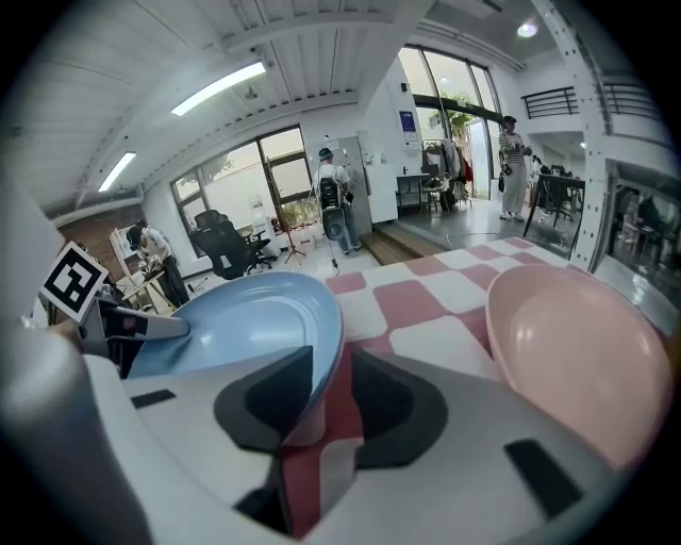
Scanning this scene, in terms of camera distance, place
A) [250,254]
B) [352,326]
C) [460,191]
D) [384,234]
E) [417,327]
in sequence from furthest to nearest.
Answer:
[460,191]
[384,234]
[250,254]
[352,326]
[417,327]

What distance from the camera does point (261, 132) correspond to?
2.475 m

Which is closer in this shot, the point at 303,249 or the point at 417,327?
the point at 417,327

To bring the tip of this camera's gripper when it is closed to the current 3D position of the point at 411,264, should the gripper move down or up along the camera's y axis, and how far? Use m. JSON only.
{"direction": "up", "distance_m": 0.066}

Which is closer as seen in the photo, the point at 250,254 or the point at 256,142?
the point at 250,254

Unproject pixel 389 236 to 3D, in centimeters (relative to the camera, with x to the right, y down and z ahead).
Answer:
(85.3, -51.9, 225.5)

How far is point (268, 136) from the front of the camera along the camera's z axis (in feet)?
8.527

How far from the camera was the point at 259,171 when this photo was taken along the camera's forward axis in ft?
9.561

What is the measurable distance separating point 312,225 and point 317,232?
17.4cm

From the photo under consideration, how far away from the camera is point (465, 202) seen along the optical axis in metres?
2.998

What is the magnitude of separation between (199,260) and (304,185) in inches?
124.87

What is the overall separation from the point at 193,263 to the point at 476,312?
16.334 feet

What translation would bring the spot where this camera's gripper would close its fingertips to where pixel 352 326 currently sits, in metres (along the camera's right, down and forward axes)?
(0.030, 0.007, 0.065)

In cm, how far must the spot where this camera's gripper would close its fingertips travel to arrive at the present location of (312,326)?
4.1

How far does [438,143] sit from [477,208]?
1618 millimetres

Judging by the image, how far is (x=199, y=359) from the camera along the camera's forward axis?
0.448ft

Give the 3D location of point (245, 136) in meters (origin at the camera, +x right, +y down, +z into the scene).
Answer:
(-1.754, -2.750, 2.453)

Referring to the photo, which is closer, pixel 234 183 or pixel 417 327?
pixel 417 327

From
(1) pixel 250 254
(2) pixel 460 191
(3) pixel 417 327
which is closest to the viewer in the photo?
(3) pixel 417 327

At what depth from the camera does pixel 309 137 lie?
250.0cm

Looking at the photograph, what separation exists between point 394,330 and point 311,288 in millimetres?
96

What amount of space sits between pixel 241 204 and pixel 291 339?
3913 millimetres

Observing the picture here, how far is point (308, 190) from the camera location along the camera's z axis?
3180mm

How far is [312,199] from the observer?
10.584 ft

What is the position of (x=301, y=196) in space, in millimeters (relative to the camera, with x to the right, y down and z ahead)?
(-642, -1615, 3211)

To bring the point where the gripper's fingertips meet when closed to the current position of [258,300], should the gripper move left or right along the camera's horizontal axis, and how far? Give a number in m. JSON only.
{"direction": "left", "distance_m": 0.085}

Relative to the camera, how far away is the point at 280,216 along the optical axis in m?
3.349
